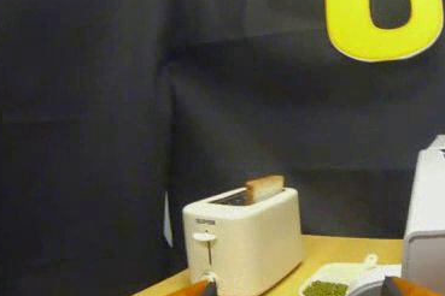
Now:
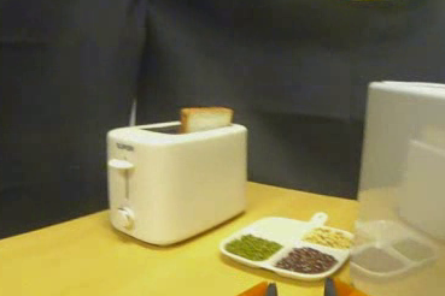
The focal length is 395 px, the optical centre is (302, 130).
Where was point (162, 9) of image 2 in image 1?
[184, 78]
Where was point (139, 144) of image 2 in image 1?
[219, 219]
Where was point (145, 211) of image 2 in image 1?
[230, 273]
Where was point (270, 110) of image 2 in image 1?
[303, 167]
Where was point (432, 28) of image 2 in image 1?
[441, 80]
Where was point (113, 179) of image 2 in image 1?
[194, 249]
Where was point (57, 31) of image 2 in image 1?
[90, 105]
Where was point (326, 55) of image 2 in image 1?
[350, 113]
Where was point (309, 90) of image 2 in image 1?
[338, 146]
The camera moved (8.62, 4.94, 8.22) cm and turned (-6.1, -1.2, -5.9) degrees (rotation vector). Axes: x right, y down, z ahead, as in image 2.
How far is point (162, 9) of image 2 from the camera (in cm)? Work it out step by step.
Match in image 1: (184, 78)
Lens distortion: too large to triangulate
Estimated depth ≈ 90.7 cm
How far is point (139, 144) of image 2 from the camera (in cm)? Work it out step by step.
Match in image 1: (219, 219)
Lens distortion: too large to triangulate
Estimated depth ≈ 45.7 cm
